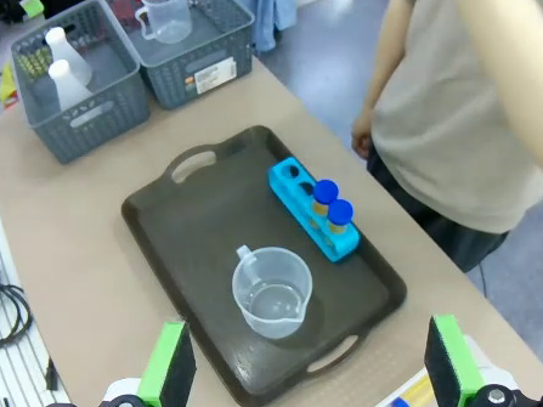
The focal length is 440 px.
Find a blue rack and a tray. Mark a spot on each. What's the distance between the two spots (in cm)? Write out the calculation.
Blue rack: at (293, 184), depth ≈ 65.5 cm
Tray: at (187, 222), depth ≈ 68.3 cm
Gap across the image ≈ 17.8 cm
Depth gap = 68.3 - 65.5 = 2.8 cm
Straight-line distance = √(gap across the image² + depth gap²) = √(17.8² + 2.8²) = 18.0 cm
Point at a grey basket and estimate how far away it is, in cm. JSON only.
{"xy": [211, 56], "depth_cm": 75.5}
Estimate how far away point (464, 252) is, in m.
0.822
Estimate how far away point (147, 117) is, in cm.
78.8
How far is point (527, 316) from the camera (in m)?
1.514
